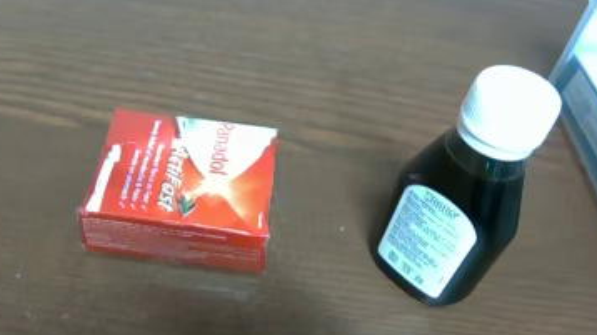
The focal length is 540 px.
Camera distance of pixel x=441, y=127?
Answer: 354 millimetres.
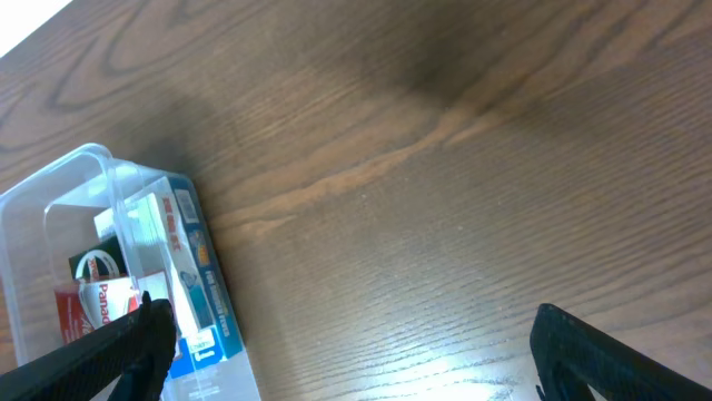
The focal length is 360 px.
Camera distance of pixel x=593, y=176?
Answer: 248 millimetres.
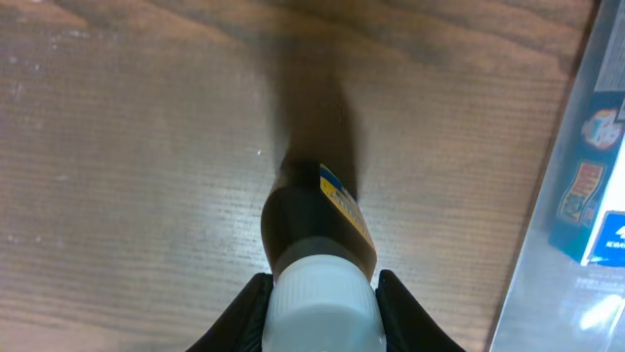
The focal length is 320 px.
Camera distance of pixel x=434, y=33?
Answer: 159 millimetres.
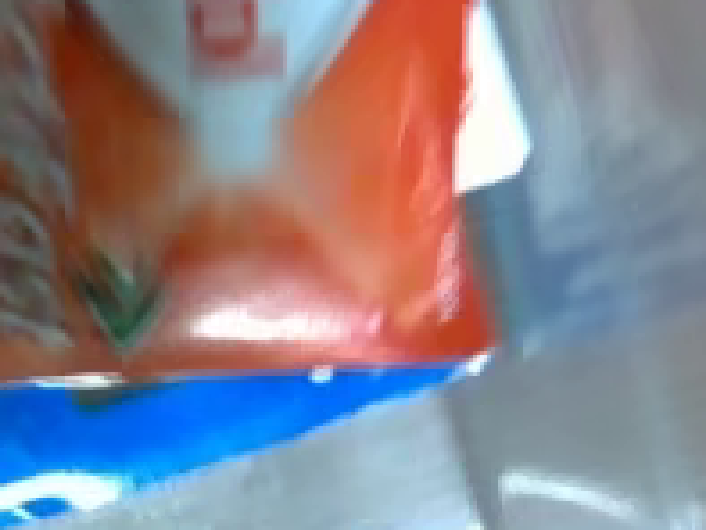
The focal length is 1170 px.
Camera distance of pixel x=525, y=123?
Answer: 214 millimetres.
